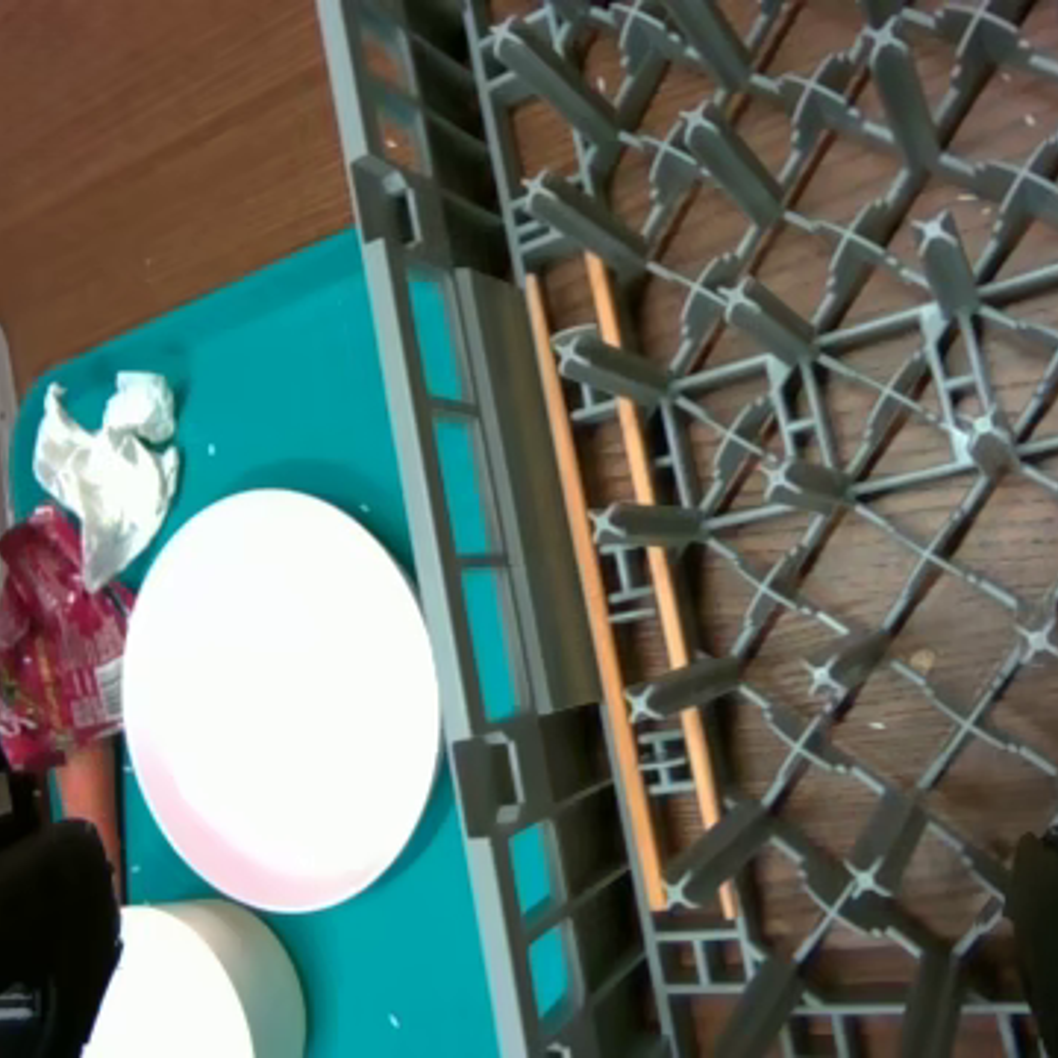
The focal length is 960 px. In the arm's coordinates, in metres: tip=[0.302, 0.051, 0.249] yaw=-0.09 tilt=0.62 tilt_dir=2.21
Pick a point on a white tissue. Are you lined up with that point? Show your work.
White tissue: at (107, 474)
Spot straight below the gripper: (888, 646)
Offset right in the image ≈ -0.360 m
Offset up in the image ≈ 0.066 m
Image right, in the arm's axes = (cos(yaw), sin(yaw)) = (cos(-0.09), sin(-0.09)) = (0.996, -0.090)
Image up, in the arm's axes = (-sin(yaw), cos(yaw)) = (0.090, 0.996)
Move = offset right × image right + offset up × image up = -0.360 × (0.996, -0.090) + 0.066 × (0.090, 0.996) = (-0.353, 0.098) m
Goal = tip + move = (0.302, 0.051) + (-0.353, 0.098) = (-0.051, 0.149) m
Length of the move = √((-0.353)² + 0.098²) = 0.366 m
Lined up (within 0.02 m)? 0.366 ≥ 0.02, so no
